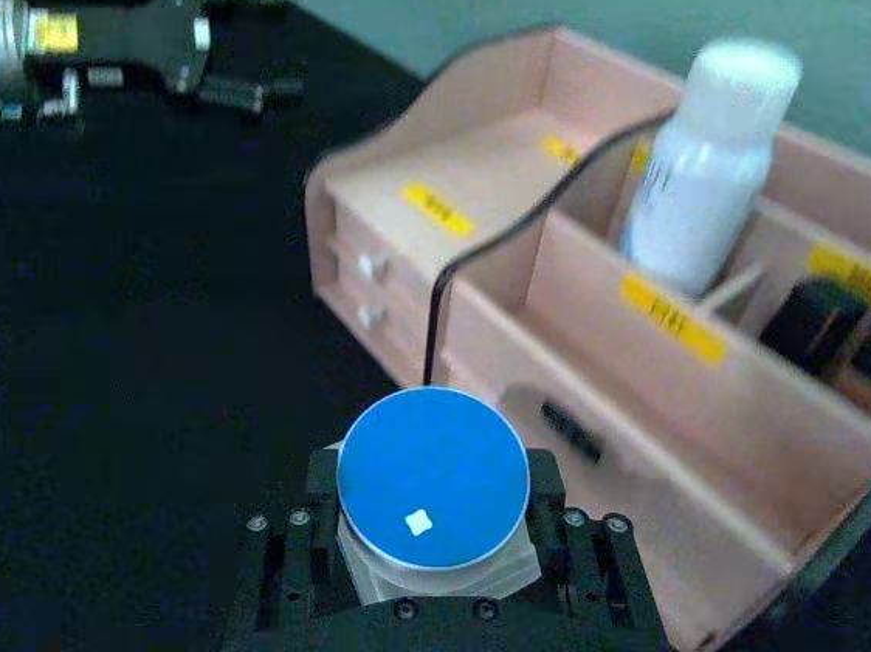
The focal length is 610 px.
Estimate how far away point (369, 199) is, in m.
0.331
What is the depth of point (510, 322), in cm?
25.7
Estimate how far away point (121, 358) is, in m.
0.350
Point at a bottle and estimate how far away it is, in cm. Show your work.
Position in the image: (712, 152)
Edges: (657, 133), (762, 184)
Size in the image = sqrt((762 - 657)^2 + (184 - 133)^2) = 117 px
Physical size: about 4.3 cm
Distance from the camera = focal length * physical size / size in the image = 610 * 4.3 / 117 = 22.4 cm
